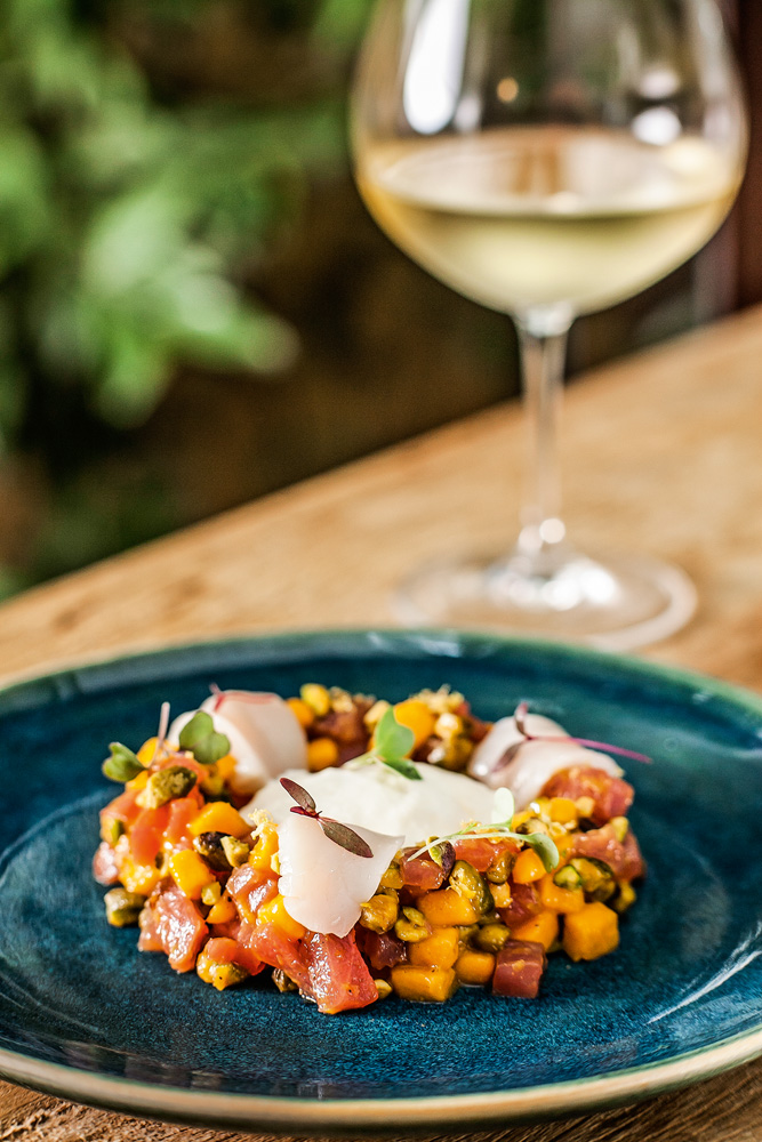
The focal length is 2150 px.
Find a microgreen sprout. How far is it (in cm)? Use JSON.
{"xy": [559, 738], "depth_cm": 44.7}
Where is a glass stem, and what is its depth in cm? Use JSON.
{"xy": [543, 434], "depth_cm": 63.9}
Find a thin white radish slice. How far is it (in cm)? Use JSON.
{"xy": [530, 757], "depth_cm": 44.2}
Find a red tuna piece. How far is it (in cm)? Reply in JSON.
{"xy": [593, 788], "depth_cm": 43.4}
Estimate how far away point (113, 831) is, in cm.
42.8
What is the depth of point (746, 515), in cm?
70.9
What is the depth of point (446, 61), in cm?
58.6
